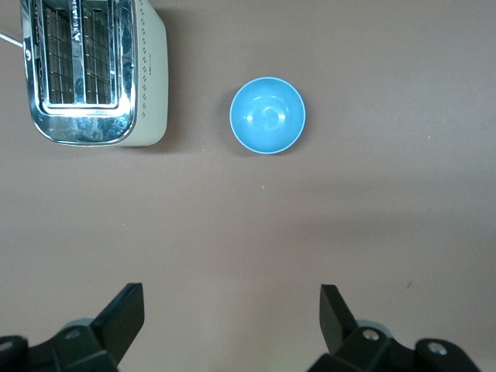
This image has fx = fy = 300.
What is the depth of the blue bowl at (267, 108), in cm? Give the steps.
True size: about 13.8 cm
Edge pixels: (267, 77), (267, 153)
Apparent size = 153 - 77 = 76 px
Distance from the camera = focal length * true size / apparent size = 300 * 13.8 / 76 = 54.5 cm
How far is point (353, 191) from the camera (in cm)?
60.7
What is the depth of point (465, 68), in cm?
57.2
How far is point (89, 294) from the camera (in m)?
0.64
